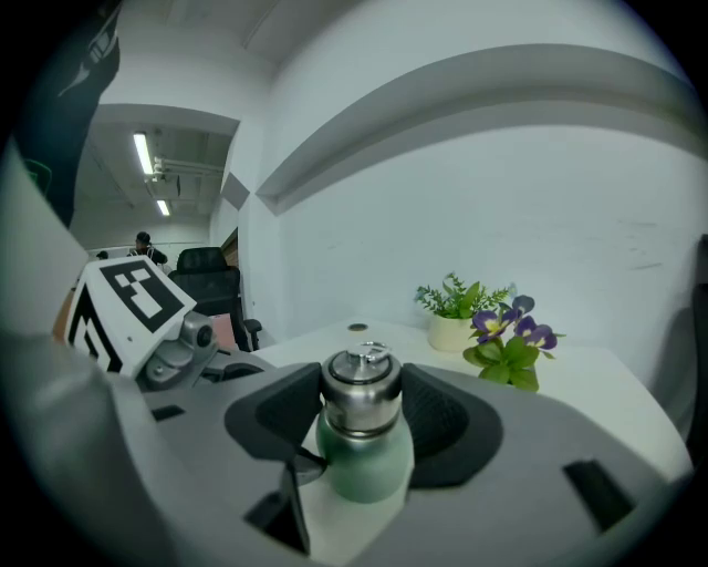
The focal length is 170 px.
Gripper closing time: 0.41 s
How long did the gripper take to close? The gripper took 0.41 s to close.
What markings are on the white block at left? black and white square markers
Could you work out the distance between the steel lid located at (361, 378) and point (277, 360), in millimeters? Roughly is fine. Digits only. 329
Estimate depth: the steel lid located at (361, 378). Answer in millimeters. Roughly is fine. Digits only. 85
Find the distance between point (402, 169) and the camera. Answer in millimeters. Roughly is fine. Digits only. 473
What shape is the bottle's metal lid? cylindrical
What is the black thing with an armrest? an office chair
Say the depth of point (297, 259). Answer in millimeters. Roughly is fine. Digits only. 913
